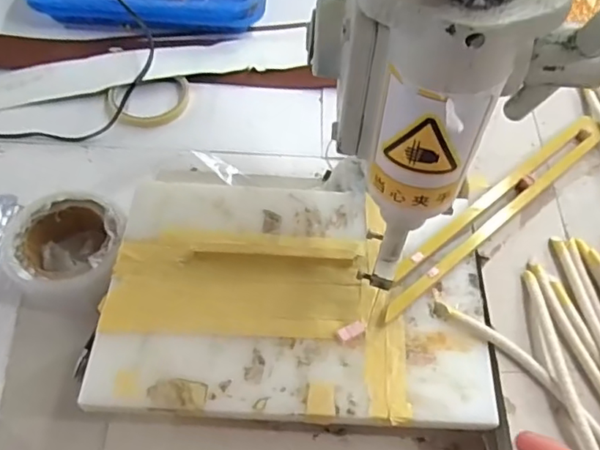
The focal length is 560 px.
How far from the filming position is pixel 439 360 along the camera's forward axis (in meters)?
0.419

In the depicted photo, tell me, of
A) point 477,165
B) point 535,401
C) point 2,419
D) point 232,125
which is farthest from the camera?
point 232,125

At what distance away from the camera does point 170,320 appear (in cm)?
43.3

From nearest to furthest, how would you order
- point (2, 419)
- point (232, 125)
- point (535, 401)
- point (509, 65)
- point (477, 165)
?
1. point (509, 65)
2. point (535, 401)
3. point (2, 419)
4. point (477, 165)
5. point (232, 125)

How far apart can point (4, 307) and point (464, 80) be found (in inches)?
17.13

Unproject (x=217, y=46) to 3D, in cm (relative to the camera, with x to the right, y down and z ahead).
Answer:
(-9.8, -21.3, 67.7)

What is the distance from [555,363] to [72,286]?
0.386 m

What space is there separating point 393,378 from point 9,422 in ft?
0.969

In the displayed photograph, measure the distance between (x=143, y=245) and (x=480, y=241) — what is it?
0.925ft

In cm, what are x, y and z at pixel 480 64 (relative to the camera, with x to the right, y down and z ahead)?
(7.5, -6.6, 22.9)

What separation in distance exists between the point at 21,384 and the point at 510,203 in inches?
17.28

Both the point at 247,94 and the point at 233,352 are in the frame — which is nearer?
the point at 233,352

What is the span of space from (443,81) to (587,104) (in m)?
0.398

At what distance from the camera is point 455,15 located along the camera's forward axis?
0.711ft

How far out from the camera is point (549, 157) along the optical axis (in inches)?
20.70

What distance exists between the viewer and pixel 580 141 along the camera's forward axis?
0.533 metres

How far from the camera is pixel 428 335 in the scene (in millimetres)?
430

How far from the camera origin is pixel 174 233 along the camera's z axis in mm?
469

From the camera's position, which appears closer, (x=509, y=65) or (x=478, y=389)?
(x=509, y=65)

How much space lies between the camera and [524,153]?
0.530 m

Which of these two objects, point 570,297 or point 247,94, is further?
point 247,94

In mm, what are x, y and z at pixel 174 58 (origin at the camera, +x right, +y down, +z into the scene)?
(-137, -183, 627)

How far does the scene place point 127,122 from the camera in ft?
1.991
